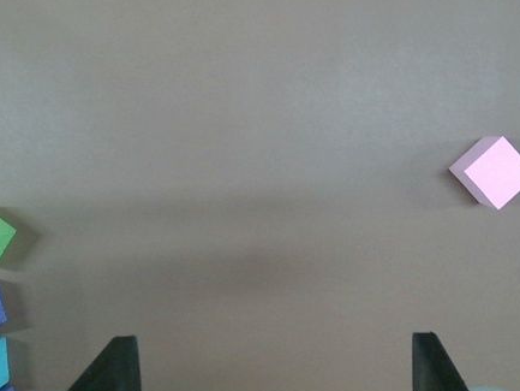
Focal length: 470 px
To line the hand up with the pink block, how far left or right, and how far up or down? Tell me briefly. 0.224 meters to the right and 0.014 meters up, then it's aligned.
